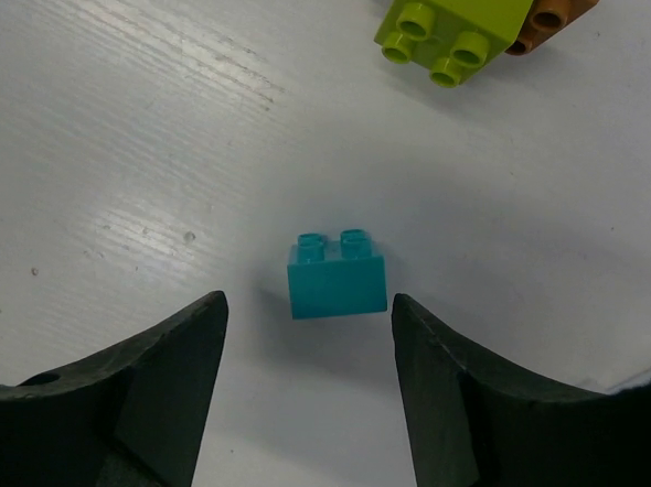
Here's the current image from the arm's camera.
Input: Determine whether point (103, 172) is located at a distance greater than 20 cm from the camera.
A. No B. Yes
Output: A
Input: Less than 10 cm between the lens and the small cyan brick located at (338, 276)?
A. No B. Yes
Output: A
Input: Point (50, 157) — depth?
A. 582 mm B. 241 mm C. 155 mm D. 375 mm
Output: C
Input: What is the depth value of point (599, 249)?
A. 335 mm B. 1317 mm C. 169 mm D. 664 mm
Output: C
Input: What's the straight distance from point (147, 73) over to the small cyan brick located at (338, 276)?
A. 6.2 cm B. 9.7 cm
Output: B
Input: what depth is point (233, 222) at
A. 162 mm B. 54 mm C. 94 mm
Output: A
